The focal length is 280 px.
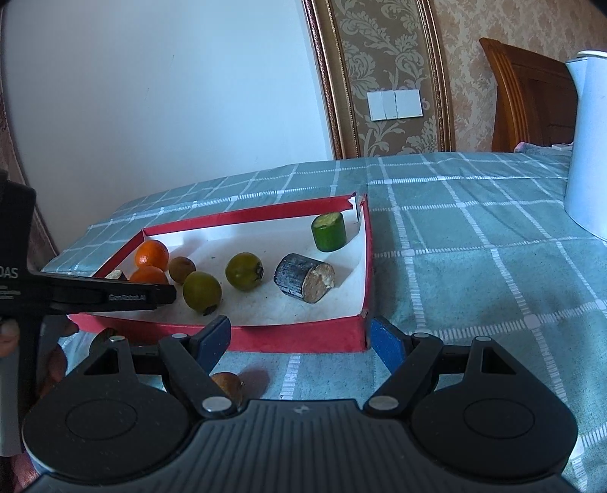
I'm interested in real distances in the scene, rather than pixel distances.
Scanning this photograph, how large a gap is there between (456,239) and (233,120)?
2.524 feet

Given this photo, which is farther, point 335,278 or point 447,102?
point 447,102

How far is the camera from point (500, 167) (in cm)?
42.5

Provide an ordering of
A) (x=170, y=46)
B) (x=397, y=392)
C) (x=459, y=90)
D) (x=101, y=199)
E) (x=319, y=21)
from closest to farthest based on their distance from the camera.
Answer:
(x=397, y=392), (x=319, y=21), (x=170, y=46), (x=459, y=90), (x=101, y=199)

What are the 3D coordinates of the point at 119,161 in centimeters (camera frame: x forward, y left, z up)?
(82.4, 64.6, 32.6)

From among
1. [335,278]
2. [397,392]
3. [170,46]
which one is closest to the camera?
[397,392]

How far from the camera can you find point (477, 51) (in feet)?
2.225

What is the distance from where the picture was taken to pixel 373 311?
0.679 ft

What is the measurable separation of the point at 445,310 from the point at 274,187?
1.297 ft

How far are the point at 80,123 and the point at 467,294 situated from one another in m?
1.195

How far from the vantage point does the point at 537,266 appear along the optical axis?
0.651ft

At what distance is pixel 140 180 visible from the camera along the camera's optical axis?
86.8cm

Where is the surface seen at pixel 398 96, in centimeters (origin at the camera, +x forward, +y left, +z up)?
(72.2, -29.2, 46.8)

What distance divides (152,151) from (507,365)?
102.1 cm

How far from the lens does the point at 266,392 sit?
16.6 cm

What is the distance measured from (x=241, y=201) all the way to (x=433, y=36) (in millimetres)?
801

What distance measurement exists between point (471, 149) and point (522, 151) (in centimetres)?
22.3

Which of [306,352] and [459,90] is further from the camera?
[459,90]

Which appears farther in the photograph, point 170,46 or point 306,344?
point 170,46

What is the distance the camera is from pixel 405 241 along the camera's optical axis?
28.3 cm

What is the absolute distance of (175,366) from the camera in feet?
0.230

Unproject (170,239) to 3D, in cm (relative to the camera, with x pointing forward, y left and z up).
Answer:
(37.9, 18.8, 1.9)

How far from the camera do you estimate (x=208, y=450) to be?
1.61 inches
